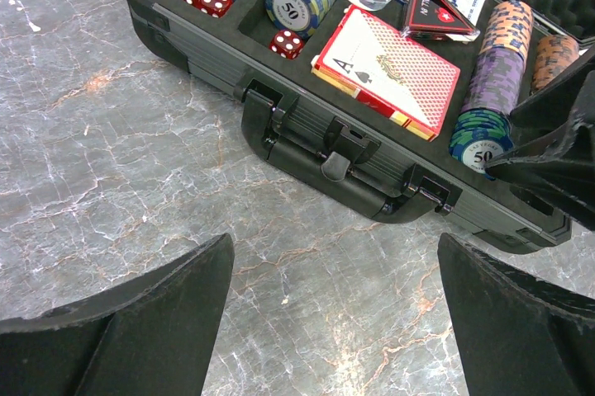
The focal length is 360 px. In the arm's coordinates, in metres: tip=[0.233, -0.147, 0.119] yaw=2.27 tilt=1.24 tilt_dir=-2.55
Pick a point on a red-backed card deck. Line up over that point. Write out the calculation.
Red-backed card deck: pixel (372, 62)
Where the gripper would land: (291, 277)
Gap right in the picture ≈ 0.035 m
Gap up in the picture ≈ 0.129 m
Picture right, in the arm's axes = (cos(yaw), sin(yaw)) = (cos(2.27), sin(2.27)) = (-0.644, 0.765)
Picture up, in the arm's axes = (-sin(yaw), cos(yaw)) = (-0.765, -0.644)
Move = gap right × picture right + gap up × picture up = 0.035 × (-0.644, 0.765) + 0.129 × (-0.765, -0.644) = (-0.121, -0.056) m
New position = tip + move = (0.233, -0.147) + (-0.121, -0.056) = (0.112, -0.203) m
Distance to move = √((-0.121)² + (-0.056)²) = 0.133 m
Lined up before moving (within 0.02 m)? 0.133 ≥ 0.02, so no
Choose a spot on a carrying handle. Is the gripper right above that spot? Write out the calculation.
Carrying handle: pixel (428, 195)
Where the gripper would land: (291, 277)
Gap right in the picture ≈ 0.076 m
Gap up in the picture ≈ 0.046 m
Picture right, in the arm's axes = (cos(yaw), sin(yaw)) = (cos(2.27), sin(2.27)) = (-0.644, 0.765)
Picture up, in the arm's axes = (-sin(yaw), cos(yaw)) = (-0.765, -0.644)
Move = gap right × picture right + gap up × picture up = 0.076 × (-0.644, 0.765) + 0.046 × (-0.765, -0.644) = (-0.084, 0.029) m
New position = tip + move = (0.233, -0.147) + (-0.084, 0.029) = (0.149, -0.118) m
Distance to move = √((-0.084)² + 0.029²) = 0.089 m
Lined up (within 0.02 m)? 0.089 ≥ 0.02, so no
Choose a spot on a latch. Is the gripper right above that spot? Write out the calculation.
Latch: pixel (350, 148)
Where the gripper would land: (291, 277)
Gap right in the picture ≈ 0.024 m
Gap up in the picture ≈ 0.072 m
Picture right, in the arm's axes = (cos(yaw), sin(yaw)) = (cos(2.27), sin(2.27)) = (-0.644, 0.765)
Picture up, in the arm's axes = (-sin(yaw), cos(yaw)) = (-0.765, -0.644)
Move = gap right × picture right + gap up × picture up = 0.024 × (-0.644, 0.765) + 0.072 × (-0.765, -0.644) = (-0.071, -0.028) m
New position = tip + move = (0.233, -0.147) + (-0.071, -0.028) = (0.162, -0.175) m
Distance to move = √((-0.071)² + (-0.028)²) = 0.076 m
Lined up (within 0.02 m)? 0.076 ≥ 0.02, so no
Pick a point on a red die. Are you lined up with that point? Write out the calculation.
Red die: pixel (287, 43)
Where the gripper would land: (291, 277)
Gap right in the picture ≈ -0.019 m
Gap up in the picture ≈ 0.141 m
Picture right, in the arm's axes = (cos(yaw), sin(yaw)) = (cos(2.27), sin(2.27)) = (-0.644, 0.765)
Picture up, in the arm's axes = (-sin(yaw), cos(yaw)) = (-0.765, -0.644)
Move = gap right × picture right + gap up × picture up = -0.019 × (-0.644, 0.765) + 0.141 × (-0.765, -0.644) = (-0.096, -0.105) m
New position = tip + move = (0.233, -0.147) + (-0.096, -0.105) = (0.137, -0.252) m
Distance to move = √((-0.096)² + (-0.105)²) = 0.142 m
Lined up (within 0.02 m)? 0.142 ≥ 0.02, so no
